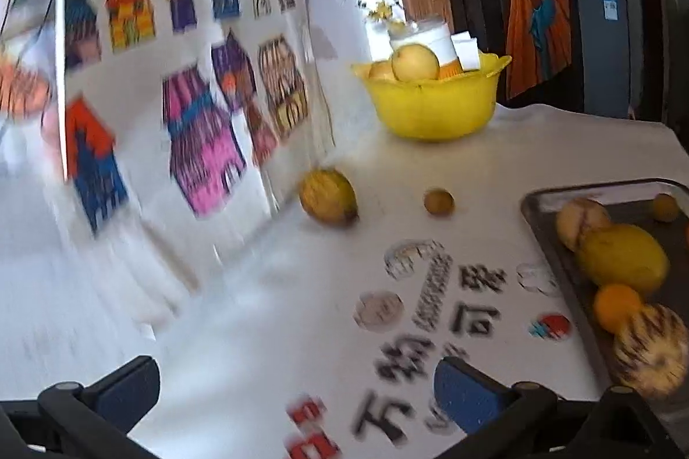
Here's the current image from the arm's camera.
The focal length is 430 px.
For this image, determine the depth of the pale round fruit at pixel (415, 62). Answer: 44.4 centimeters.
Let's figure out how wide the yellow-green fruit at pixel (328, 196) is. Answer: 5.5 centimeters.
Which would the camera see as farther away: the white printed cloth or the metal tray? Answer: The white printed cloth.
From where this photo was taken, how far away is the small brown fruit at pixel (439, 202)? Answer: 39.0 centimeters.
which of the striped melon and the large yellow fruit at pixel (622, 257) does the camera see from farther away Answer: The large yellow fruit.
